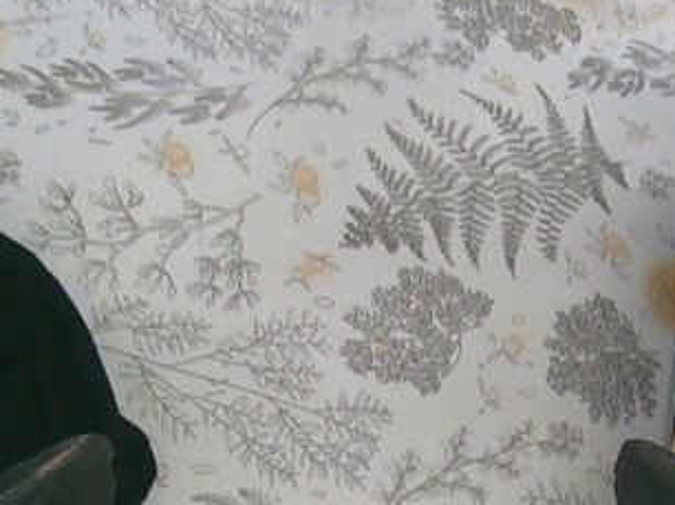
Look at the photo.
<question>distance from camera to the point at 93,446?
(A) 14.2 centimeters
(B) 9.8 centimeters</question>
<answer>A</answer>
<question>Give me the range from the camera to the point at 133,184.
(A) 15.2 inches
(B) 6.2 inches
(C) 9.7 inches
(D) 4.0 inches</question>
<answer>A</answer>
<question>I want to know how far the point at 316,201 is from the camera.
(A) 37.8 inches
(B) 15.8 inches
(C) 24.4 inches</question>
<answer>B</answer>
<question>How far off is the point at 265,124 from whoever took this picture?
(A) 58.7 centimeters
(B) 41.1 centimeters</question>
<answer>B</answer>
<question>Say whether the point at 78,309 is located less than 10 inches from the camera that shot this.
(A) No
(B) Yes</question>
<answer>A</answer>
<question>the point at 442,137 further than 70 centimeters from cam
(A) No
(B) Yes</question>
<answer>A</answer>
